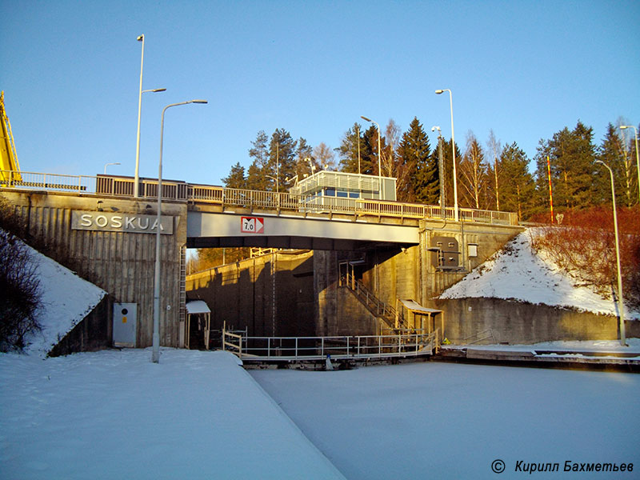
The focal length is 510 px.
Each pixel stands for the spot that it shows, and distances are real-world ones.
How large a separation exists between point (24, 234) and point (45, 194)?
2.16 metres

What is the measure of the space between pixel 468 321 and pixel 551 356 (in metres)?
8.61

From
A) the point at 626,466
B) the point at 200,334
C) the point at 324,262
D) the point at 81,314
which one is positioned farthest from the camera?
the point at 324,262

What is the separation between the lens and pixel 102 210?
25.9 meters

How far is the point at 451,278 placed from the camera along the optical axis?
3672 centimetres

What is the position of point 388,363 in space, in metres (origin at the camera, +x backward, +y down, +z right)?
(-29.22, 7.08, 3.92)

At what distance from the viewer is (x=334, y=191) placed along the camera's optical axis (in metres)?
38.0

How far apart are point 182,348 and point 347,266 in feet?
62.5

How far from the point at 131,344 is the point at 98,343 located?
85.5 inches

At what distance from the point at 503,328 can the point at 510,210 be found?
34.4 metres

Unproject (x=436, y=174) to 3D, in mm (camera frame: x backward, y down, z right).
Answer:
(-68500, -8863, 15632)

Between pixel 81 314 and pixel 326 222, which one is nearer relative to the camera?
pixel 81 314

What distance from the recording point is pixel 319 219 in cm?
3241

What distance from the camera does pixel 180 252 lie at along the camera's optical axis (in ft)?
89.6

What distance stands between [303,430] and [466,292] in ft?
79.0

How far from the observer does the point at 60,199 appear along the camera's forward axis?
82.7 feet

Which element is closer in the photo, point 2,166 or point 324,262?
point 2,166

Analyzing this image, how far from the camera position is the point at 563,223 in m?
39.2

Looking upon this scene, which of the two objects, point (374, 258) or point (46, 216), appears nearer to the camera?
point (46, 216)

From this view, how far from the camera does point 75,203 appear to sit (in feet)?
83.5

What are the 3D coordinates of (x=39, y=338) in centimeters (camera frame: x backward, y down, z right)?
(-1872, 363, -1029)

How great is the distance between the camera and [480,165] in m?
73.1

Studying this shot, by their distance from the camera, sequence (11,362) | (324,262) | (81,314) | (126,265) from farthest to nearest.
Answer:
(324,262)
(126,265)
(81,314)
(11,362)
